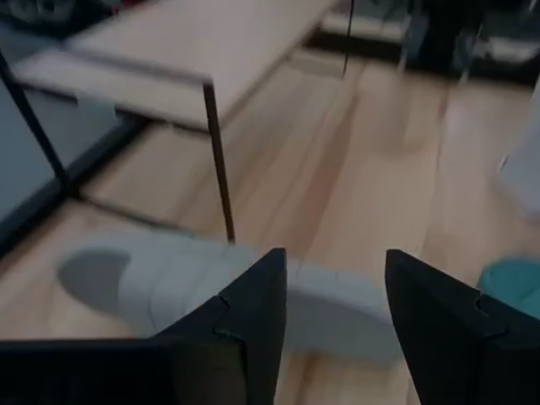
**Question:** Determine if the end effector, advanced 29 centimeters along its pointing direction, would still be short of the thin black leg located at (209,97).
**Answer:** no

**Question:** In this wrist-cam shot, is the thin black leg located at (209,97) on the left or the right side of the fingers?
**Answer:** left

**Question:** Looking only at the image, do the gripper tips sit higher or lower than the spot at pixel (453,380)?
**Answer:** higher

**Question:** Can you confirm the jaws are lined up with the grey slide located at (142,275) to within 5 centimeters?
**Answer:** no

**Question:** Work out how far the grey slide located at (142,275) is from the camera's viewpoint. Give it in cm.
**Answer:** 22.4 centimeters

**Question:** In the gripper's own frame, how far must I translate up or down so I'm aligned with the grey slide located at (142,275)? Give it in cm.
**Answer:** down 6.1 centimeters

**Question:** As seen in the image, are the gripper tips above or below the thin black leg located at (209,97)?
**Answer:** below

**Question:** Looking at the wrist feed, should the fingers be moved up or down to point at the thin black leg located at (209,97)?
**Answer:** up

